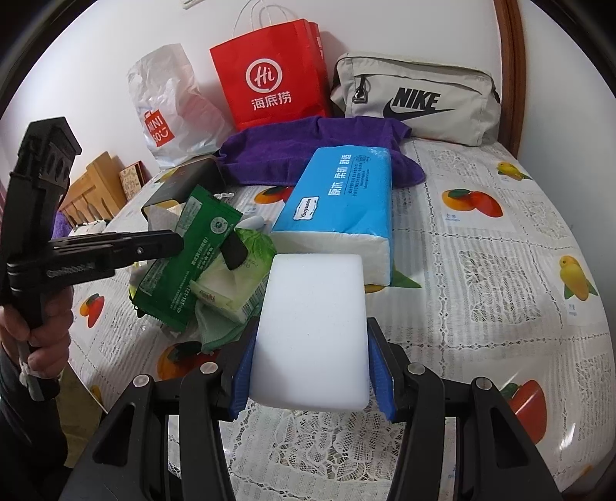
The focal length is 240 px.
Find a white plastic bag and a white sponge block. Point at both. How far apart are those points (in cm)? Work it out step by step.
White plastic bag: at (183, 126), depth: about 42.7 cm
White sponge block: at (311, 347), depth: about 9.2 cm
Gap across the image: about 46.5 cm
Depth gap = 42.7 - 9.2 = 33.5 cm
Straight-line distance = sqrt(gap across the image^2 + depth gap^2) = sqrt(46.5^2 + 33.5^2) = 57.3 cm
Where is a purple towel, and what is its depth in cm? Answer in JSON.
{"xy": [264, 145], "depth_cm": 45.8}
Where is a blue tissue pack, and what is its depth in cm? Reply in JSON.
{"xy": [337, 209], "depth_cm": 17.1}
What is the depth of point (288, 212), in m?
0.18
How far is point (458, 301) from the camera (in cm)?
16.3
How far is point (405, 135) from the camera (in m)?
0.36
